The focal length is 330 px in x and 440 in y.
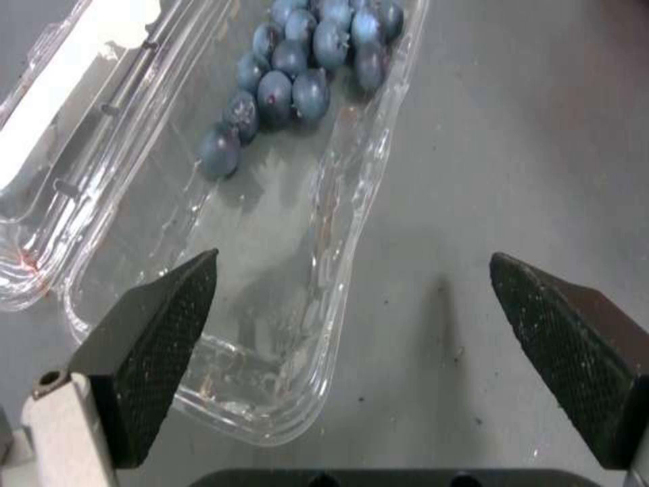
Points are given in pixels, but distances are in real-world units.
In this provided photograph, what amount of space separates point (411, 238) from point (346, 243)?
0.106 feet

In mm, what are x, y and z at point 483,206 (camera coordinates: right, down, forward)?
(81, -15, 168)

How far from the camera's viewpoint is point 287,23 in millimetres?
179

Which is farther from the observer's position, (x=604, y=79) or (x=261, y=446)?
(x=604, y=79)

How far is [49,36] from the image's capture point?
0.211m

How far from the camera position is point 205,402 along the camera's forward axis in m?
0.136

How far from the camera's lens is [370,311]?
0.151 meters

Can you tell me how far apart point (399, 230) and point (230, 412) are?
0.100 meters

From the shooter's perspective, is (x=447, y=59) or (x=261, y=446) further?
(x=447, y=59)

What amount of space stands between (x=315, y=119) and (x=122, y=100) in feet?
0.384

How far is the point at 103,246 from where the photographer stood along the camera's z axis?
0.160 m

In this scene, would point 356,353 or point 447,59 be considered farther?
point 447,59

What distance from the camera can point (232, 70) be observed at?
19.8 centimetres

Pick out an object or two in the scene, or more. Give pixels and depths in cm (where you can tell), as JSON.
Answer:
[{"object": "clear tray", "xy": [270, 272]}, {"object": "dozen blueberries", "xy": [297, 68], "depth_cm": 17.3}]

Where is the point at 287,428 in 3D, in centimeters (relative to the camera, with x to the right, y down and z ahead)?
(-1.5, 5.5, 13.1)

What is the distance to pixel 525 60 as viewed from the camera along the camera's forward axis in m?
0.199

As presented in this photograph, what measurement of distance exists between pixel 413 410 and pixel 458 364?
2.6 cm

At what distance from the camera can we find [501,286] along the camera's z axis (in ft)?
0.383
